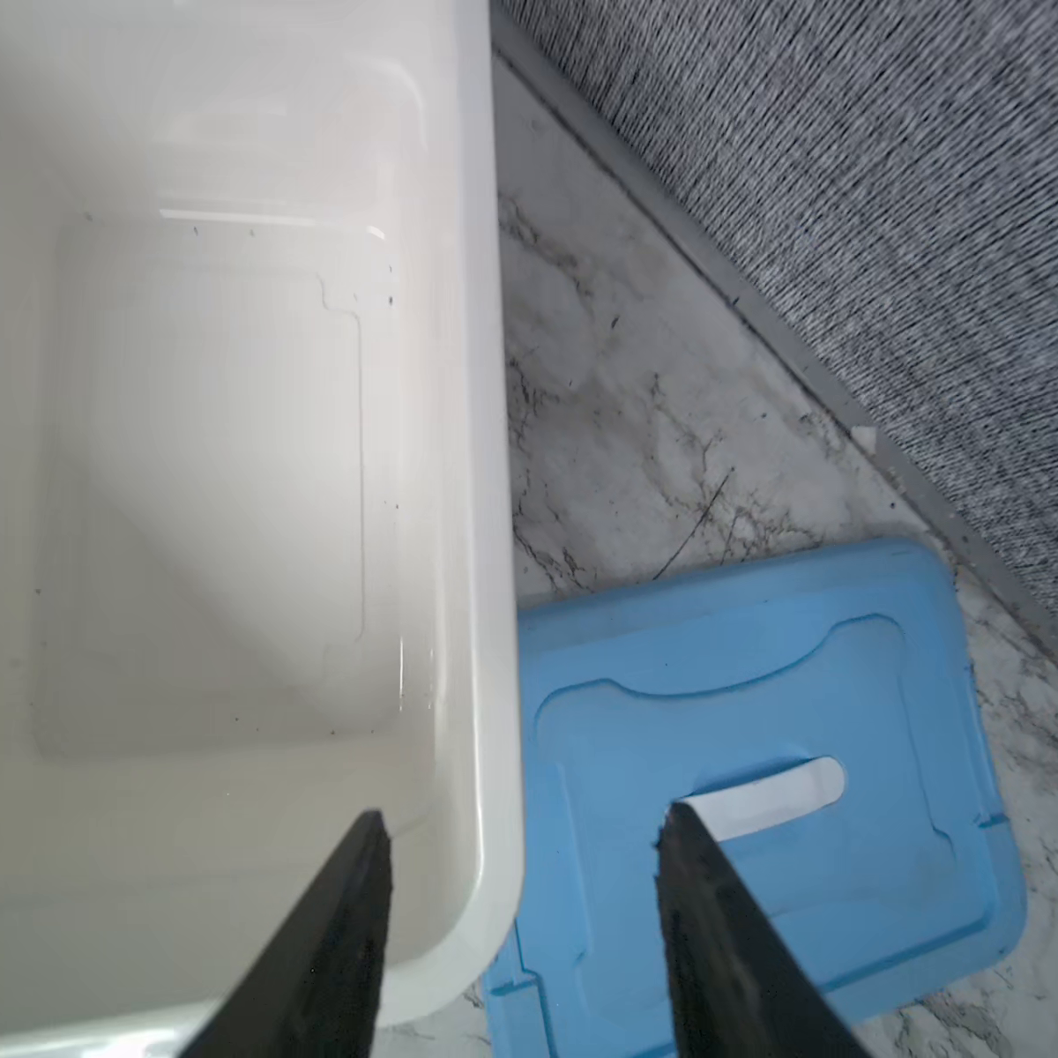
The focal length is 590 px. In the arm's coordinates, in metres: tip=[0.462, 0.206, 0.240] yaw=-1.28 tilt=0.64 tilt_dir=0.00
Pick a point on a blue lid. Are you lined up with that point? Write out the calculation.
Blue lid: at (713, 677)
Going straight down, the gripper lands at: (456, 744)
Gap right in the picture ≈ 0.167 m
Gap up in the picture ≈ -0.005 m, ignoring height (the point only appears above the landing spot because of the viewpoint)
Picture right, in the arm's axes = (cos(yaw), sin(yaw)) = (cos(-1.28), sin(-1.28)) = (0.287, -0.958)
Picture up, in the arm's axes = (-sin(yaw), cos(yaw)) = (0.958, 0.287)
Move = gap right * picture right + gap up * picture up = 0.167 * (0.287, -0.958) + (-0.005) * (0.958, 0.287) = (0.043, -0.161) m
Target = tip + move = (0.462, 0.206) + (0.043, -0.161) = (0.505, 0.045) m
Length of the move = sqrt(0.043^2 + (-0.161)^2) = 0.167 m
Lined up (within 0.02 m)? 0.167 >= 0.02, so no
